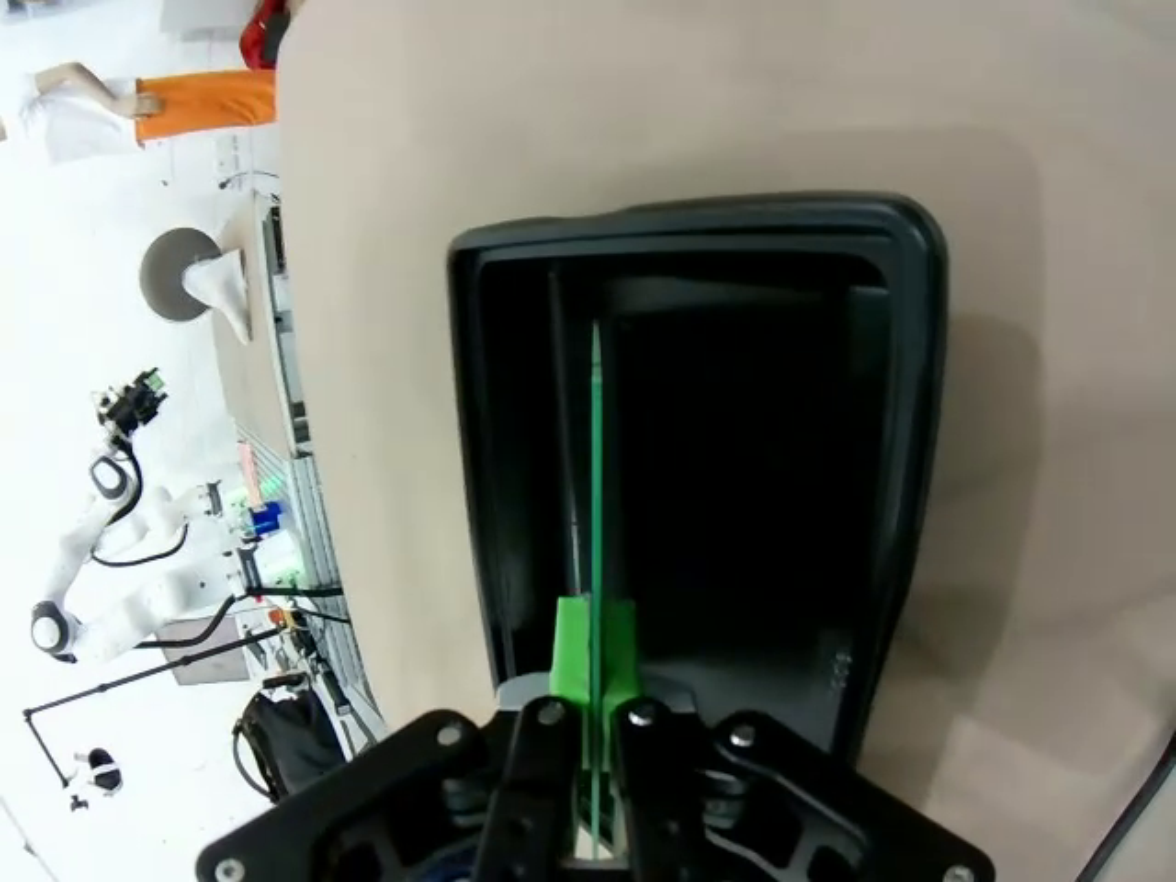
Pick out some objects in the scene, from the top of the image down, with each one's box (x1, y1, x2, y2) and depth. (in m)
red bag: [239, 0, 290, 70], 2.084 m
black plastic tray: [450, 193, 946, 761], 0.135 m
blue plastic object: [250, 502, 281, 537], 1.607 m
black backpack: [233, 689, 345, 803], 1.465 m

